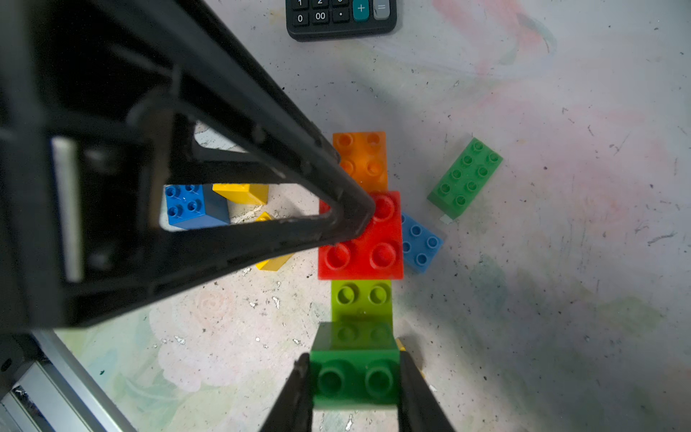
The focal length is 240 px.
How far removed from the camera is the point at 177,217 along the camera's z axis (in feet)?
0.674

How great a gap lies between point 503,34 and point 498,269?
244 millimetres

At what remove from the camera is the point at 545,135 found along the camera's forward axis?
245 mm

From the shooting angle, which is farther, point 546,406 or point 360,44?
point 360,44

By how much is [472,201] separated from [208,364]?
27.1cm

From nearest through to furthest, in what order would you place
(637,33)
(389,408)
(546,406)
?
(389,408) < (546,406) < (637,33)

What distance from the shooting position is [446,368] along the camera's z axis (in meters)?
0.207

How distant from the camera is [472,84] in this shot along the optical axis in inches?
10.24

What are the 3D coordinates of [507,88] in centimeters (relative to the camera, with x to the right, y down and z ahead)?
(16.8, -13.4, 25.7)

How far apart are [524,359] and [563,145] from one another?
19.6 centimetres

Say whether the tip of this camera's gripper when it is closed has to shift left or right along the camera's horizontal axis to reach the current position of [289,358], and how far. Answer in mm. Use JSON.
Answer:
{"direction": "left", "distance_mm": 53}

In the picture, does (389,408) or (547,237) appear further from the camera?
(547,237)

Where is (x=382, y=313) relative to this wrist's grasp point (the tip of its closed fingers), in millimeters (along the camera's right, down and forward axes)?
(15, -13, 15)

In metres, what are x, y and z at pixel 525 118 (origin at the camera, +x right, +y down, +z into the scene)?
(0.181, -0.101, 0.250)

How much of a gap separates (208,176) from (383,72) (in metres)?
0.232

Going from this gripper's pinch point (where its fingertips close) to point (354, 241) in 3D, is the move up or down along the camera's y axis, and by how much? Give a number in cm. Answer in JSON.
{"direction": "up", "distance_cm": 4.4}

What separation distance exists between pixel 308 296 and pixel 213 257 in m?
0.166

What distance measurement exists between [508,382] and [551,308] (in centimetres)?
7.1

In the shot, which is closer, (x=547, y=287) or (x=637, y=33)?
(x=547, y=287)

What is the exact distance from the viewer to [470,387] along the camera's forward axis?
0.667 feet

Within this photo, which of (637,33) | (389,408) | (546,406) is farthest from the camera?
(637,33)

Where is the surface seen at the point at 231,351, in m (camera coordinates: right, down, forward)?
(-0.106, 0.106, 0.218)

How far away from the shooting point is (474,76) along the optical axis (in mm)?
262

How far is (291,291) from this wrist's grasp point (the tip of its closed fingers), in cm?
14.0

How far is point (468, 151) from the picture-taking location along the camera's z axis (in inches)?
8.82

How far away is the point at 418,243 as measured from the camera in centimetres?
20.9

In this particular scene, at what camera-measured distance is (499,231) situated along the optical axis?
228mm
